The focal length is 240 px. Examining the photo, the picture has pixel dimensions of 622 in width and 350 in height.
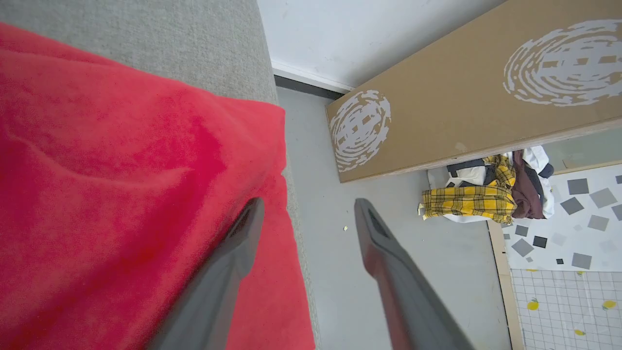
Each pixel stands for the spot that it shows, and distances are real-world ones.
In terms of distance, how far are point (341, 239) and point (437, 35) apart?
0.544 metres

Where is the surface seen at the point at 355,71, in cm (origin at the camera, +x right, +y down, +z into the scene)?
(12.5, -27.8, 64.4)

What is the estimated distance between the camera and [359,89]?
63.8cm

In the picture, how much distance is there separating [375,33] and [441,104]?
0.665 ft

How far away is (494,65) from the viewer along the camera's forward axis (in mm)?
422

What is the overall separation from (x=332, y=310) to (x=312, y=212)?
0.237m

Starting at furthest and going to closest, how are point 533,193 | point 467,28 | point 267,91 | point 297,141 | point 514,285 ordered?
point 514,285 > point 533,193 > point 297,141 > point 467,28 > point 267,91

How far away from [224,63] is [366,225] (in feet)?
0.478

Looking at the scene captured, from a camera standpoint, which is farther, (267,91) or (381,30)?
(381,30)

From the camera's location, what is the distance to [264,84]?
7.75 inches

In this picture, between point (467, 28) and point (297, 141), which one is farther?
point (297, 141)

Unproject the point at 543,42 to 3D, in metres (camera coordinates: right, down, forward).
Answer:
(0.384, -0.217, 0.371)

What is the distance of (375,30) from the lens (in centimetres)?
48.9

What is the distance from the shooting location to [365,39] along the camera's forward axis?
0.514m

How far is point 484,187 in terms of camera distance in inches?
31.59

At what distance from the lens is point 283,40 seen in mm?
490

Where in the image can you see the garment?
(112,184)

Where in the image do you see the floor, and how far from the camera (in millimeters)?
[315,160], 664 millimeters

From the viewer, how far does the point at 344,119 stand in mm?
679
